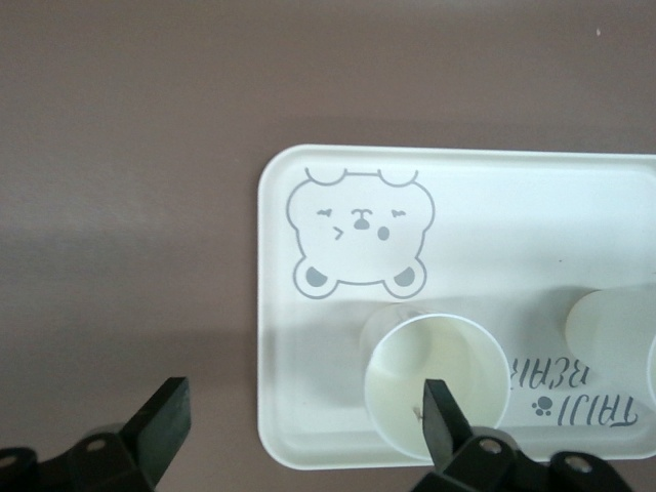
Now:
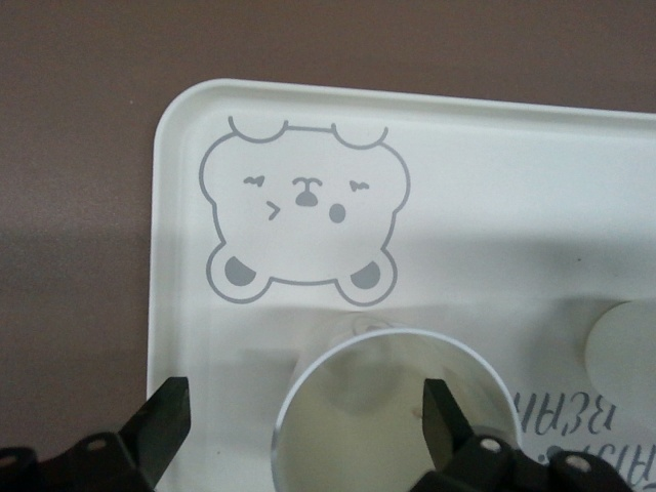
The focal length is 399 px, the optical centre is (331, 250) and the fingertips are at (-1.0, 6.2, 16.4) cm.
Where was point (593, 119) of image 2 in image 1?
[568, 159]
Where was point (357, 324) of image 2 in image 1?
[401, 312]
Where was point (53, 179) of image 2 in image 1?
[187, 217]
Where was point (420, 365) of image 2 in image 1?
[445, 339]
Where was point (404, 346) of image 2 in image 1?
[434, 325]
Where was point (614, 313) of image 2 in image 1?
[587, 299]
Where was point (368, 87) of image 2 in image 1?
[403, 141]
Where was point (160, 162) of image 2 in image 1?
[262, 204]
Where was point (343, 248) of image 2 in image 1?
[388, 258]
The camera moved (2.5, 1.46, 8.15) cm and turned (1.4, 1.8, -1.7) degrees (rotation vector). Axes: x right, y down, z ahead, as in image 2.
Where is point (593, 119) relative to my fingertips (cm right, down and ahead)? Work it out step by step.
In image 1: (568, 159)
Lens distortion: small
With the camera's turn undone = (568, 159) rotated by (-1.4, -1.8, 1.7) degrees = (553, 177)
Shift in y = 177 − 119 = 58 px
Pixels from centre = 177 − 250 = -73 px
Depth = (focal length × move down − pixels from centre × move ahead) ÷ shift = (399 × 1.46 − (-73) × 8.15) ÷ 58 = (582.54 − (-594.95)) ÷ 58 = 1177.49 ÷ 58 = 20.3 cm
Right of the camera ≈ 13.6 cm
Down from the camera ≈ -6.8 cm
From the fingertips = (right, down, depth) − fingertips = (13.6, -6.8, 20.3) − (-1.0, 6.2, 16.4) = (14.6, -13.0, 3.9) cm
If I closed now, would that point be between the fingertips? no
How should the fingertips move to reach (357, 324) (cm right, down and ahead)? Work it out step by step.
In image 1: (401, 312)
Lens distortion: small
With the camera's turn undone = (401, 312) rotated by (-1.4, -1.8, 1.7) degrees = (386, 324)
Shift in x = 386 − 357 = 29 px
Pixels from centre = 386 − 331 = 55 px
Depth = (focal length × move right − pixels from centre × move ahead) ÷ shift = (399 × 2.5 − 55 × 8.15) ÷ 29 = (997.5 − 448.25) ÷ 29 = 549.25 ÷ 29 = 18.9 cm
Right of the camera = (x − centre x) × depth ÷ focal length = (357 − 331) × 18.9 ÷ 399 = 1.2 cm
Down from the camera = (y − centre y) × depth ÷ focal length = (324 − 250) × 18.9 ÷ 399 = 3.5 cm
From the fingertips = (right, down, depth) − fingertips = (1.2, 3.5, 18.9) − (-1.0, 6.2, 16.4) = (2.2, -2.7, 2.5) cm
If I closed now, would that point be between the fingertips? no
